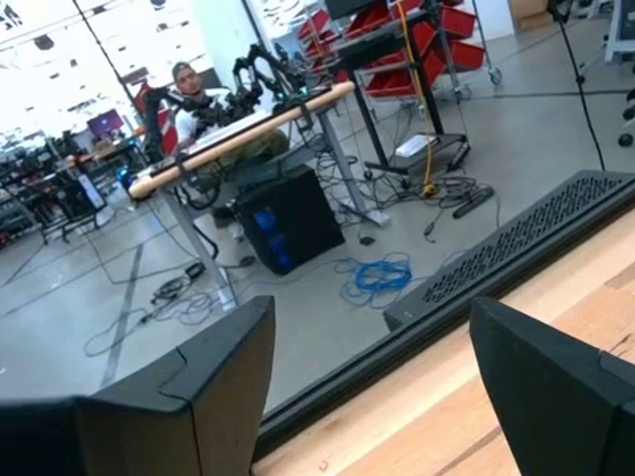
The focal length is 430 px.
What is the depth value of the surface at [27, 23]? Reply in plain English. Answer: It's roughly 3.97 meters from the lens.
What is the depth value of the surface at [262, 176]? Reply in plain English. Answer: It's roughly 2.51 meters from the lens.
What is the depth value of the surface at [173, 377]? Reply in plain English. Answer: It's roughly 0.06 meters from the lens.
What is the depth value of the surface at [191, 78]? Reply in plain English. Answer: It's roughly 2.81 meters from the lens.
